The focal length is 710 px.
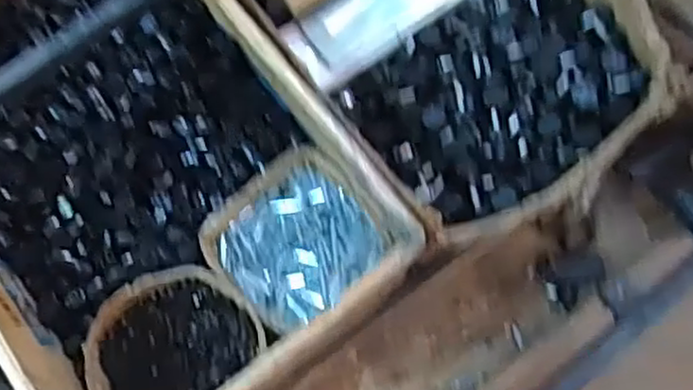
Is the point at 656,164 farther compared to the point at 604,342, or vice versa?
the point at 656,164

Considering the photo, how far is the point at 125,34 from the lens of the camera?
0.76m

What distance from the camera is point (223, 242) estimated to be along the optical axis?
745mm

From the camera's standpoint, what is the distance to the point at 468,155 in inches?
29.54

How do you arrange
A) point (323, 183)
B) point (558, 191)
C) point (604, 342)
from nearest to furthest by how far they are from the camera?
point (604, 342), point (558, 191), point (323, 183)

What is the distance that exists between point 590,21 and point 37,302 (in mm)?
654

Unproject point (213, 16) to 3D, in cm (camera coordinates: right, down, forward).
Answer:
(-14.8, -19.7, 76.4)

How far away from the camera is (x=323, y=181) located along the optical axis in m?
0.75

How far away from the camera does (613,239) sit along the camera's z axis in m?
0.85

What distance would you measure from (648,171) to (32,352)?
27.17 inches

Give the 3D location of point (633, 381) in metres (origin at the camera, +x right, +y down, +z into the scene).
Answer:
(0.301, 0.193, 0.795)

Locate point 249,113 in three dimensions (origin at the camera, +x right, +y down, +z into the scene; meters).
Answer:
(-0.106, -0.089, 0.761)

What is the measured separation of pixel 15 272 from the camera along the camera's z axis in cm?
72.2

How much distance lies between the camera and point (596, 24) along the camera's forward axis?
0.78 meters

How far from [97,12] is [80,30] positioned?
0.88 inches

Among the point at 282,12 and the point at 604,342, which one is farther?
the point at 282,12

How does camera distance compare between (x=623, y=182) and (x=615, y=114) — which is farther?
(x=623, y=182)

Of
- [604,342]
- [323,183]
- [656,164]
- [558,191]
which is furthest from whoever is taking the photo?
[656,164]

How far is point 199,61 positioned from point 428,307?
37.5 centimetres

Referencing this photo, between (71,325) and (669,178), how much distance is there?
0.67 meters

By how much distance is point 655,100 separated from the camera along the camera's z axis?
0.70 metres

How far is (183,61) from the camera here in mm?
750

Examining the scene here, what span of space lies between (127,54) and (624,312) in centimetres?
54.8
